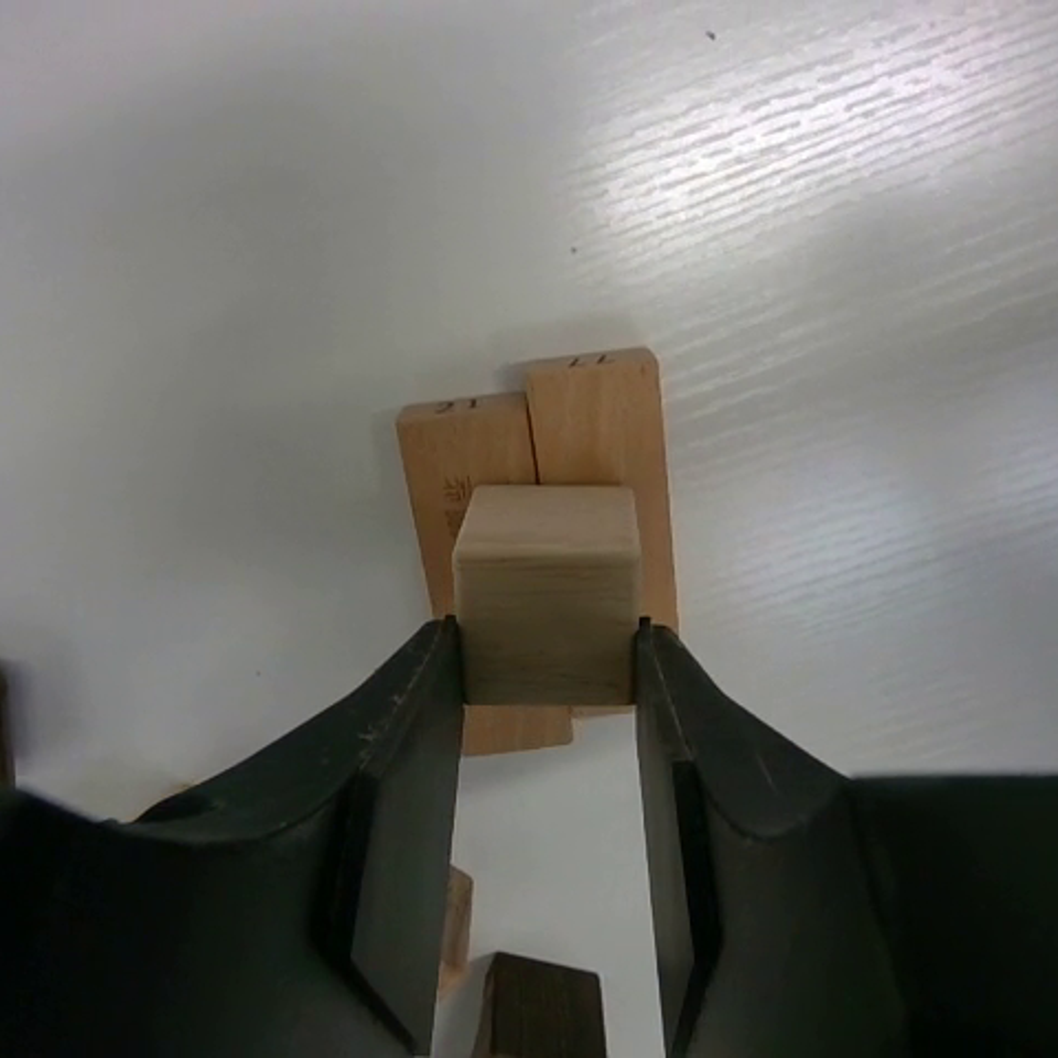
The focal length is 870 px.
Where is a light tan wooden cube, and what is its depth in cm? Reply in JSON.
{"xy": [547, 571], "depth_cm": 13.5}
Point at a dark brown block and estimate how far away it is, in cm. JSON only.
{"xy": [543, 1008], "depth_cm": 21.3}
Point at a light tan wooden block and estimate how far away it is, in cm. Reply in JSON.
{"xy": [596, 406], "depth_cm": 15.9}
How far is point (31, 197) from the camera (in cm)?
15.1
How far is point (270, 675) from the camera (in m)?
0.19
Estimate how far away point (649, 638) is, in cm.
13.3
